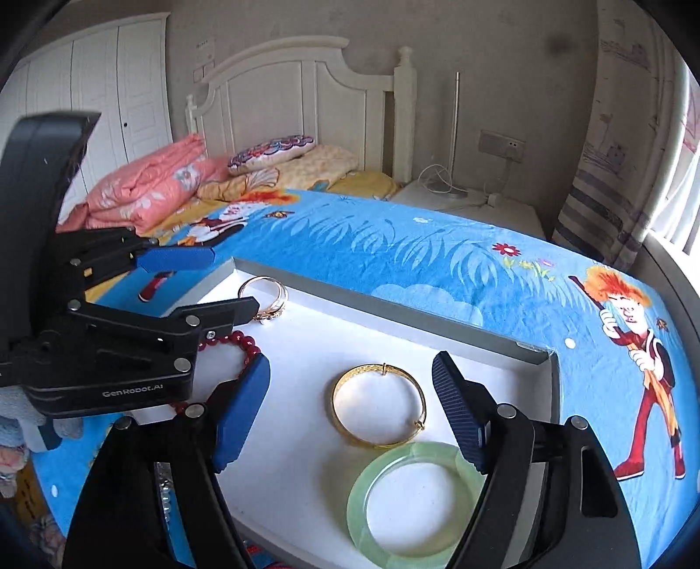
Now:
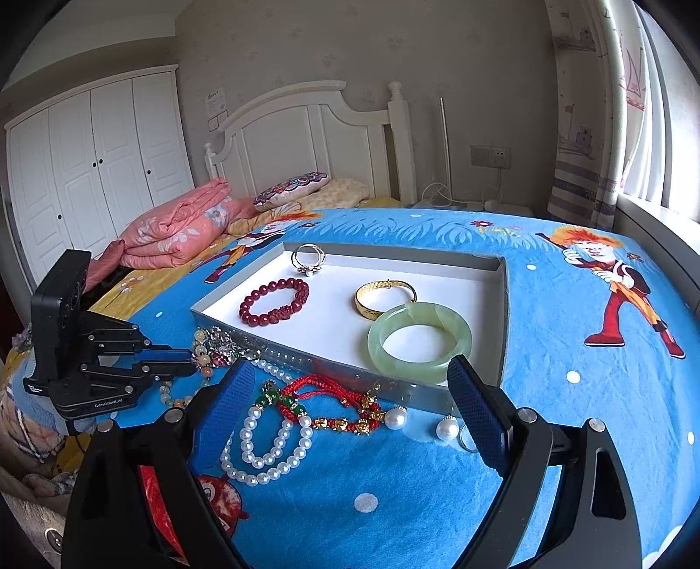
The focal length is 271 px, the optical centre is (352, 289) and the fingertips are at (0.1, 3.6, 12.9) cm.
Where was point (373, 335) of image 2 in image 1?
[358, 510]
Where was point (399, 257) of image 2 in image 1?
[403, 319]
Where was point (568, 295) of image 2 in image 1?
[606, 398]
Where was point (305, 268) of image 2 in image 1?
[260, 311]
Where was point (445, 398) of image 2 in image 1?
out of view
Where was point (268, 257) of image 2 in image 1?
[214, 280]
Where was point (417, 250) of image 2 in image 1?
[433, 317]
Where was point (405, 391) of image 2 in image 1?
out of view
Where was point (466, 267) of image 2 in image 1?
[498, 352]
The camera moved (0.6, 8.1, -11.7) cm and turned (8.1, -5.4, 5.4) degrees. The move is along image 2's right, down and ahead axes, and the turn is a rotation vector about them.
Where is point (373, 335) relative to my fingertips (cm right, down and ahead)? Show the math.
Match in image 1: (358, 510)
Lens distortion: too large to triangulate
Depth ≈ 19.9 cm
Right of the camera = (x − centre x) × depth ÷ focal length = (373 − 352) × 19.9 ÷ 271 = 1.5 cm
Down from the camera = (y − centre y) × depth ÷ focal length = (335 − 289) × 19.9 ÷ 271 = 3.4 cm
Offset = (right, down, depth) − fingertips = (1.5, 3.4, 19.9) − (0.1, 3.6, 12.9) = (1.4, -0.2, 7.0) cm
Would the fingertips close on that exact spot? no
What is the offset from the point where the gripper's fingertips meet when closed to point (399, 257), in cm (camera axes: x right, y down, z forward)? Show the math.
Match in image 1: (403, 319)
Lens distortion: small
Without the rotation = (403, 319) rotated by (-8.1, 5.4, -5.4) degrees = (436, 353)
Disparity in y = 353 − 257 = 96 px
Pixels from centre = 353 − 289 = 64 px
Depth = (focal length × move down − pixels from centre × move ahead) ÷ disparity = (271 × 8.1 − 64 × (-11.7)) ÷ 96 = (2195.1 − (-748.8)) ÷ 96 = 2943.9 ÷ 96 = 30.7 cm
Right of the camera = (x − centre x) × depth ÷ focal length = (399 − 352) × 30.7 ÷ 271 = 5.3 cm
Down from the camera = (y − centre y) × depth ÷ focal length = (257 − 289) × 30.7 ÷ 271 = -3.6 cm
Offset = (right, down, depth) − fingertips = (5.3, -3.6, 30.7) − (0.1, 3.6, 12.9) = (5.2, -7.2, 17.8) cm
Would the fingertips close on that exact spot? no
